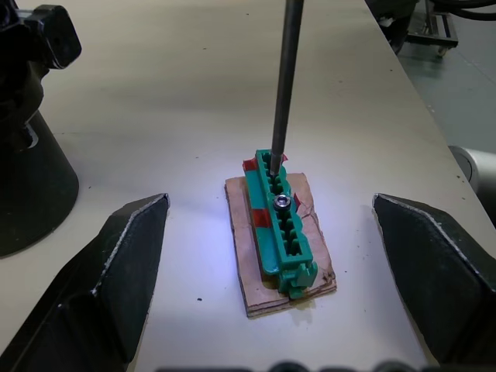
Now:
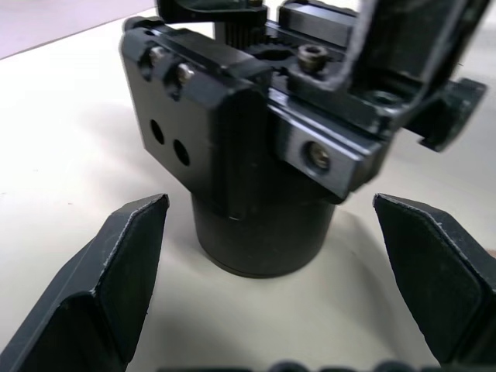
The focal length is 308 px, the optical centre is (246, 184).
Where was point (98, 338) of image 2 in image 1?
on the gripper
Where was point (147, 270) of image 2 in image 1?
on the gripper
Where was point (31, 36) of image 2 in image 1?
out of view
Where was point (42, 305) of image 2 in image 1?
on the gripper
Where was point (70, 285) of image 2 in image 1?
on the gripper
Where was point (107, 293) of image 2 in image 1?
on the gripper
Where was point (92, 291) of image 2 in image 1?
on the gripper
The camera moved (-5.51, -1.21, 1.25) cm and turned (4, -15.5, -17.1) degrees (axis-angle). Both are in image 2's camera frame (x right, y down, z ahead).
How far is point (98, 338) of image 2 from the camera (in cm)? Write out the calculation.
Match in image 1: it moves with the camera, so can't triangulate
Depth ≈ 6.1 cm
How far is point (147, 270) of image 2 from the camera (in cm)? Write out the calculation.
Match in image 1: it moves with the camera, so can't triangulate
Depth ≈ 8.3 cm
